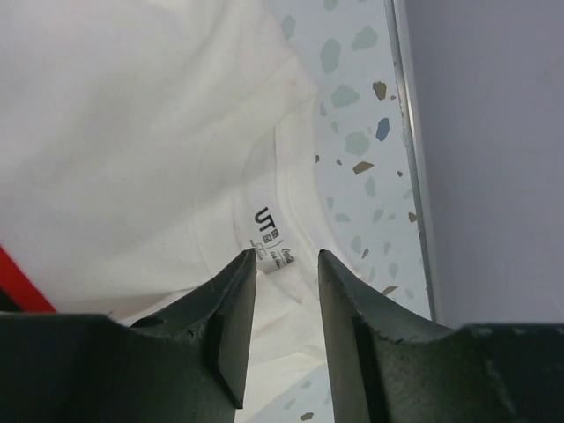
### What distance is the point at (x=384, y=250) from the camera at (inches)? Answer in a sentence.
Looking through the camera, the point at (x=384, y=250) is about 11.1 inches away.

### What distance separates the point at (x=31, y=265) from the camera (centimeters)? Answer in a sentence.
Along the camera's viewing axis, the point at (x=31, y=265) is 15.9 centimeters out.

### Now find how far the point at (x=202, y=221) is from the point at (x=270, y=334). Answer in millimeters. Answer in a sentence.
From the point at (x=270, y=334) to the point at (x=202, y=221) it is 102 millimeters.

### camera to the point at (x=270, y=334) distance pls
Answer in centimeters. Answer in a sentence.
Seen from the camera, the point at (x=270, y=334) lies at a depth of 24.6 centimeters.

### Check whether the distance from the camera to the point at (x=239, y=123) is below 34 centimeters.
Yes.

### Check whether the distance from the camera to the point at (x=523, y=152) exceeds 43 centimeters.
No.

